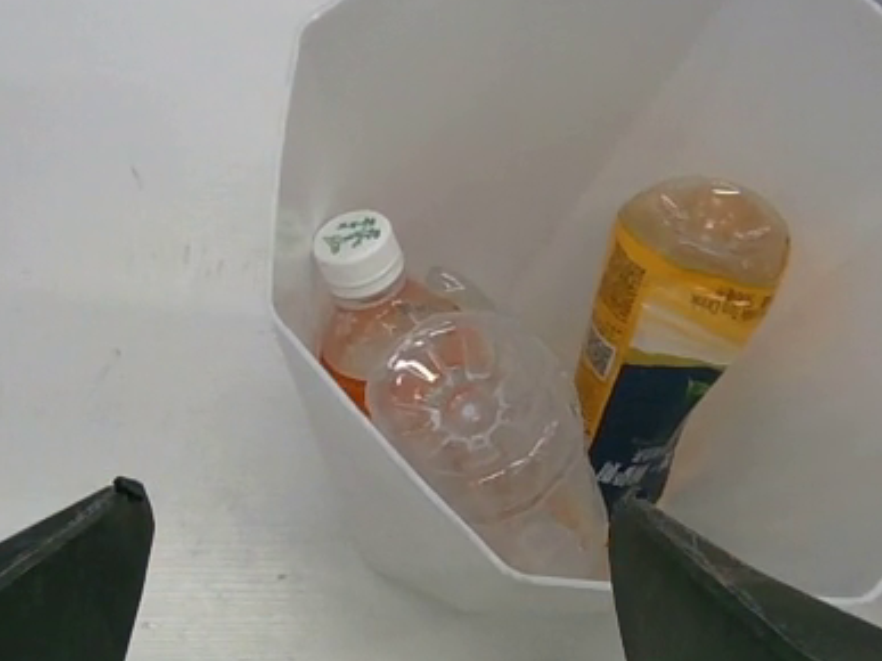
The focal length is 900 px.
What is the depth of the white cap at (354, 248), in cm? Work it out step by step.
True size ≈ 2.9 cm
Edges: (340, 215), (375, 294)
Apparent size = √((375 - 340)² + (294 - 215)²) = 86 px
Depth = focal length · true size / apparent size = 900 · 2.9 / 86 = 30.3 cm
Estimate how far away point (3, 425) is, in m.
0.48
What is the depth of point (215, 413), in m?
0.50
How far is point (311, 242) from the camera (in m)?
0.27
